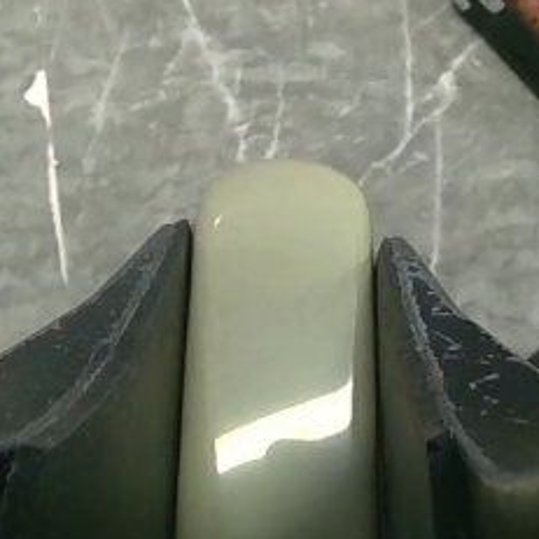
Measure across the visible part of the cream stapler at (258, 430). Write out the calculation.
Actual span ≈ 2.6 cm
Edges: (183, 430), (376, 430)
Apparent span = 376 − 183 = 193 px
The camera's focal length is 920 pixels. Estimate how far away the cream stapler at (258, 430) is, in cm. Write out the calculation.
Distance from the camera = focal length × actual span / apparent span = 920 × 2.6 / 193 = 12.4 cm
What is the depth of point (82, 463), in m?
0.079
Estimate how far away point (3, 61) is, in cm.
40.1
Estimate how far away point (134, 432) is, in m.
0.100
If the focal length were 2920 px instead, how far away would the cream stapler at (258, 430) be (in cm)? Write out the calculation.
Distance from the camera = focal length × actual span / apparent span = 2920 × 2.6 / 193 = 39.3 cm
